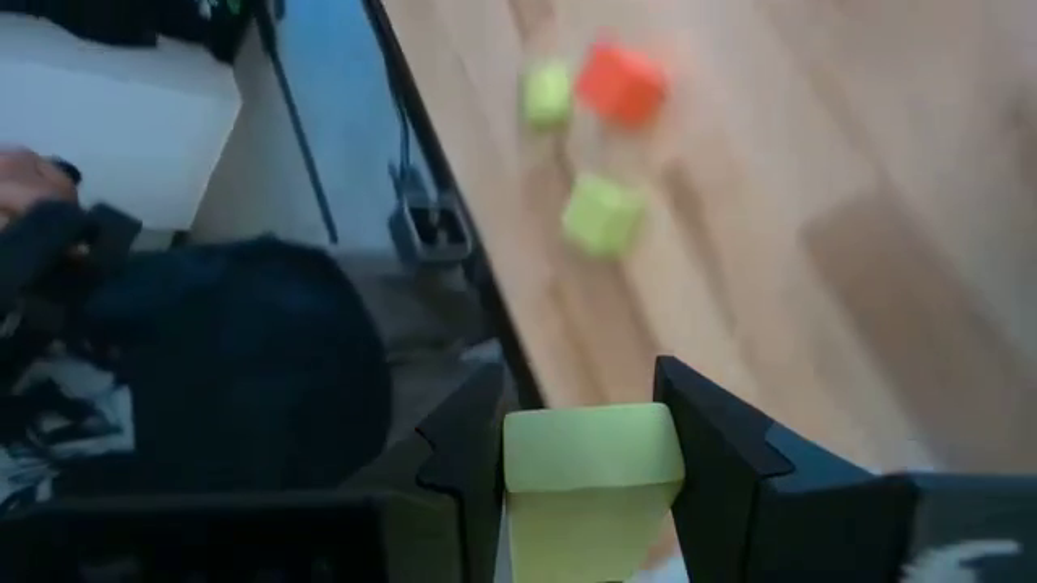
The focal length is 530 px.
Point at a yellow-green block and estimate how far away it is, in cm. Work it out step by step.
Pixel: (588, 463)
Opposite edges: (506, 501), (679, 489)
Span in the image = √((679 − 506)² + (501 − 489)²) = 173 px
Real span ≈ 2.8 cm
Depth = focal length × real span ÷ span in the image = 530 × 2.8 ÷ 173 = 8.6 cm
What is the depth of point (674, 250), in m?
0.280
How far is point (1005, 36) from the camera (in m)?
0.191
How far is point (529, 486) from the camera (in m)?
0.081
